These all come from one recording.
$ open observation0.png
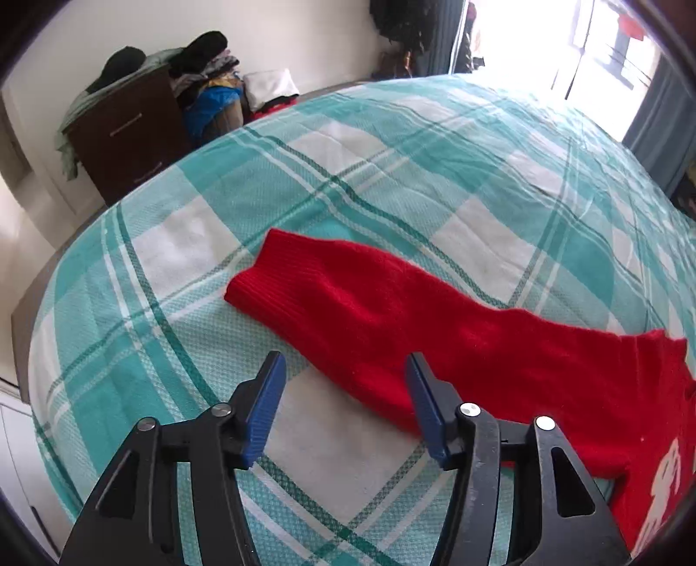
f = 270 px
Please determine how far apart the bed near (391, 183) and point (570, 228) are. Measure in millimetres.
About 178 mm.

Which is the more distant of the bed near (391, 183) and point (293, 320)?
The bed near (391, 183) is deeper.

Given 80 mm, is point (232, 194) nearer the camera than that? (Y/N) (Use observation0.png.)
N

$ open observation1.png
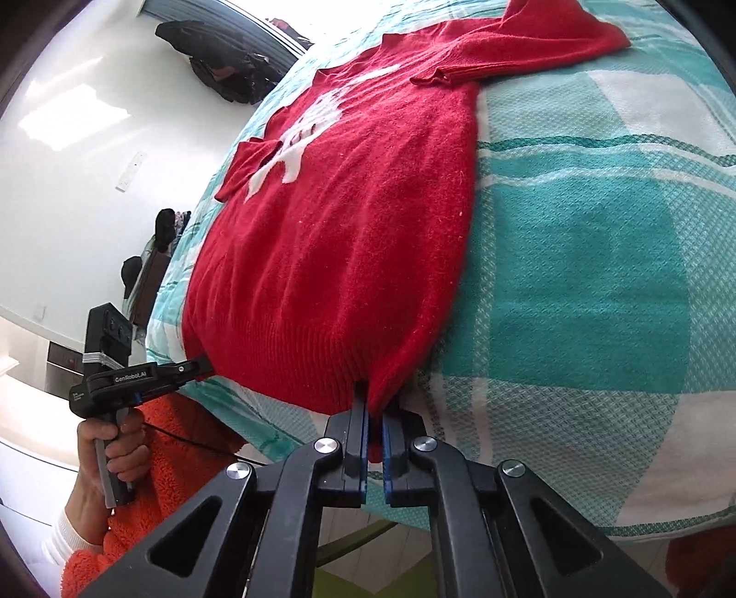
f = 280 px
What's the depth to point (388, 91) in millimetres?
I'd say 170 mm.

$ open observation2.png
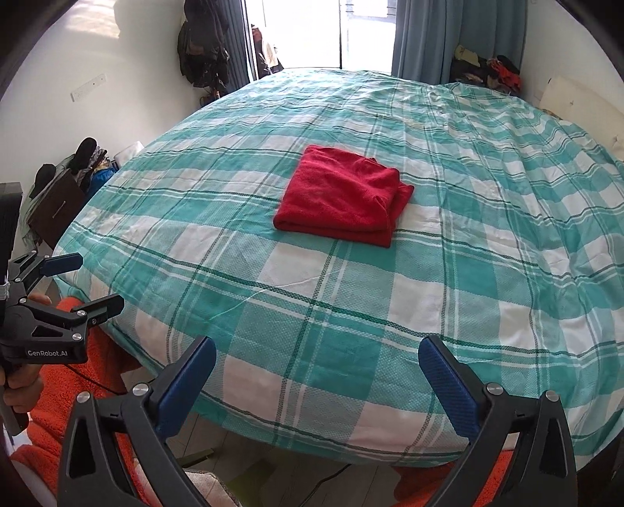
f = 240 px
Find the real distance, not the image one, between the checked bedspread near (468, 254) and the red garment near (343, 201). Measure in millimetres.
My estimate is 220 mm.

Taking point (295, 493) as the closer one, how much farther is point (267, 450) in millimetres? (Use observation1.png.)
Roughly 158 mm.

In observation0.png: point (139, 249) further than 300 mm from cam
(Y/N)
N

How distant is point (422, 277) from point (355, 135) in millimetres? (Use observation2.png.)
Just about 438 mm.

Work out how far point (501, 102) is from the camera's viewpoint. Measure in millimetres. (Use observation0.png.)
I'd say 359 mm.

